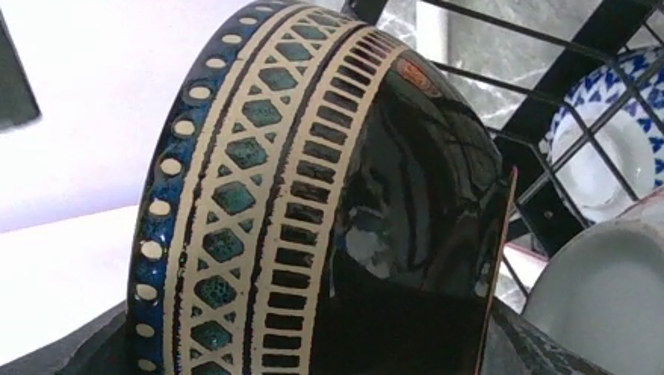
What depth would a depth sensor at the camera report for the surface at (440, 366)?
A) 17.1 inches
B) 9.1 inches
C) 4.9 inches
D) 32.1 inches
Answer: C
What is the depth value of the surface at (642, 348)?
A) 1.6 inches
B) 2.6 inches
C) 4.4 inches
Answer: C
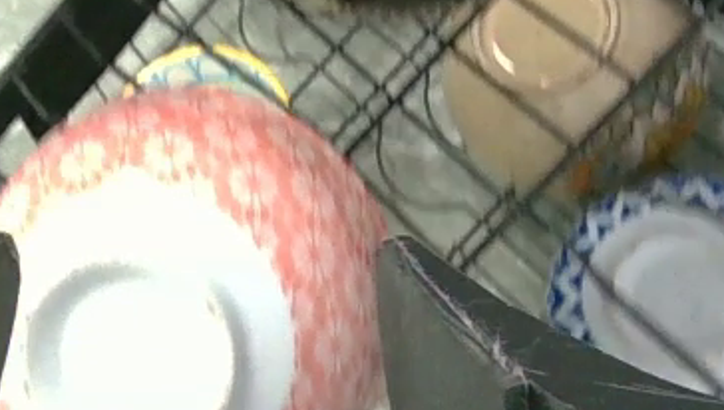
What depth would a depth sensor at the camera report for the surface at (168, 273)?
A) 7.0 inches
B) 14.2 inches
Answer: A
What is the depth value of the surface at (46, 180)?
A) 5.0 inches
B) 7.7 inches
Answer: B
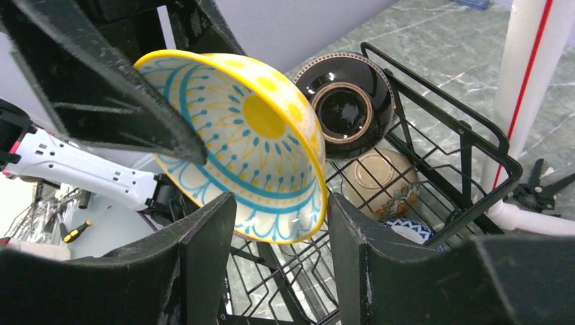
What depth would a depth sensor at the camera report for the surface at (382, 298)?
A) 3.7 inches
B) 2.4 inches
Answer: B
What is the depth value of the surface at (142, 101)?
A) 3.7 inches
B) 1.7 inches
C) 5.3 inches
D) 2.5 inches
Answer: C
